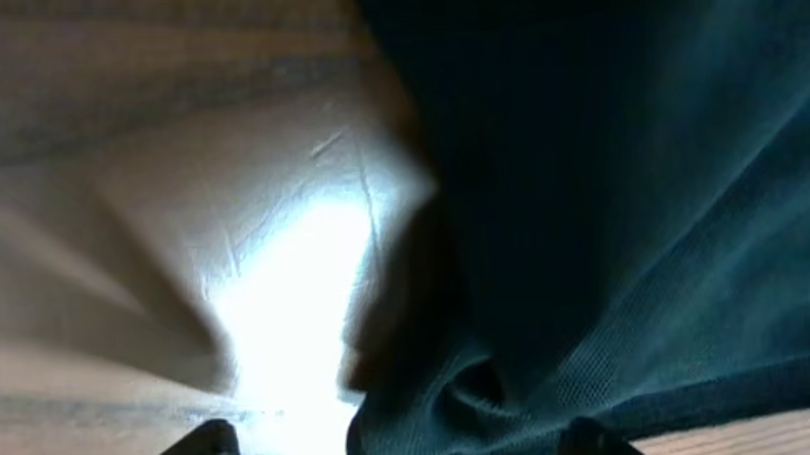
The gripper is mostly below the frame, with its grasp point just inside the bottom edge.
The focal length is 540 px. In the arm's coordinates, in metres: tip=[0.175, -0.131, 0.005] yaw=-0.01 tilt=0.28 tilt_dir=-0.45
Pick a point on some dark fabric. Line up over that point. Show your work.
Dark fabric: at (669, 97)
Where the gripper would land: (381, 393)
Gap right in the image ≈ 0.045 m
Gap up in the image ≈ 0.055 m
Image right, in the arm's axes = (cos(yaw), sin(yaw)) = (cos(-0.01), sin(-0.01)) = (1.000, -0.010)
Image up, in the arm's axes = (-sin(yaw), cos(yaw)) = (0.010, 1.000)
Move = gap right * image right + gap up * image up = 0.045 * (1.000, -0.010) + 0.055 * (0.010, 1.000) = (0.046, 0.055) m
Goal = tip + move = (0.175, -0.131) + (0.046, 0.055) = (0.221, -0.076) m
Distance to move = sqrt(0.046^2 + 0.055^2) = 0.072 m
Already lined up (within 0.02 m)? 0.072 >= 0.02, so no
